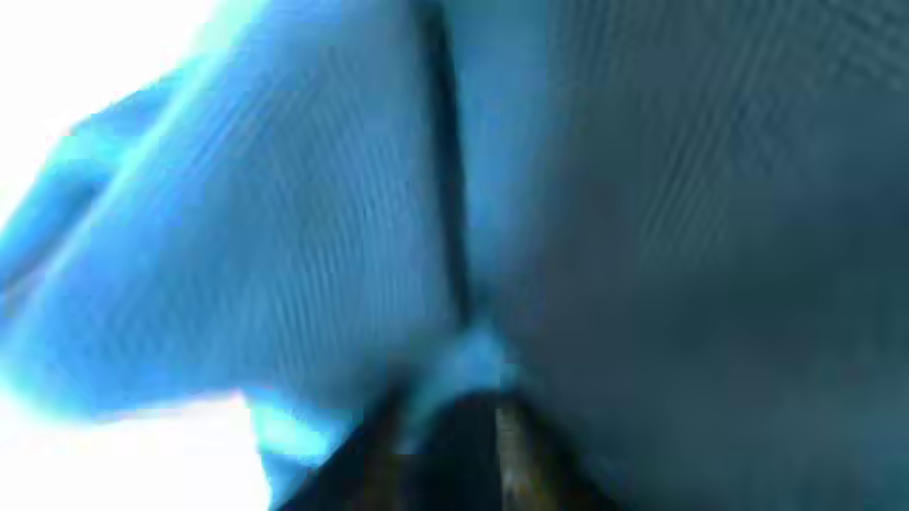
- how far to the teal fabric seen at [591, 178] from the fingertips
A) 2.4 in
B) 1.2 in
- A
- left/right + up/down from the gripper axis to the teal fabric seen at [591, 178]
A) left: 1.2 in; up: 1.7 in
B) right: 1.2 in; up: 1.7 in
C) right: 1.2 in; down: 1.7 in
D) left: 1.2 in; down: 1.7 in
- B
